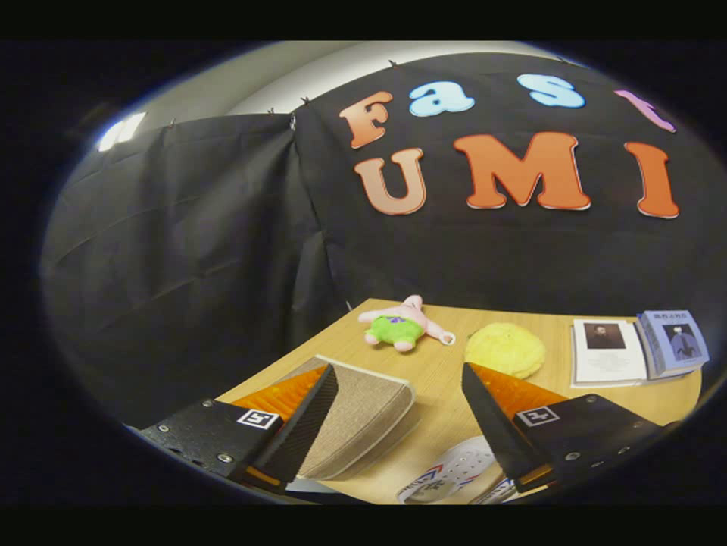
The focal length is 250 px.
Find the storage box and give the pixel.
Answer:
[356,412]

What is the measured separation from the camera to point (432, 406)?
1.308 feet

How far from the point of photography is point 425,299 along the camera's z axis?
897mm

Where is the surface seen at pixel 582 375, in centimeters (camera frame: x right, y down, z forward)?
(42.1, 23.2, 30.1)

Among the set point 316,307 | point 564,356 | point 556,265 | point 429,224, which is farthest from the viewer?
point 316,307

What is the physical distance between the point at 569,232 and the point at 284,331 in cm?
115.7

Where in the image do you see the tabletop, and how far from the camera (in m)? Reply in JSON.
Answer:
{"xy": [440, 378], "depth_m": 0.464}

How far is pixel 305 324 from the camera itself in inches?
43.05

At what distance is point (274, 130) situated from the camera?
2.786 ft

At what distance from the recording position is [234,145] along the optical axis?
2.465 ft

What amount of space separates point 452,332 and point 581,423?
0.590m

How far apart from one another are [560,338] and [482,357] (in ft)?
0.824

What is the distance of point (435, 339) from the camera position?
1.970ft

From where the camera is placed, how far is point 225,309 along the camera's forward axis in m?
0.853

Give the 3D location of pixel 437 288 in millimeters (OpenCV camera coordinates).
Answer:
(259, 62, 846)

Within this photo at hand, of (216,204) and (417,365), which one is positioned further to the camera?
(216,204)

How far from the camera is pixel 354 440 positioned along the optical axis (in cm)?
23.2

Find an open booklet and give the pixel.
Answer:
(636, 348)

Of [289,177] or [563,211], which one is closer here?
[563,211]

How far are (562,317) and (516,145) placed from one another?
550 millimetres

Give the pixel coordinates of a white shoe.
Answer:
(450, 474)
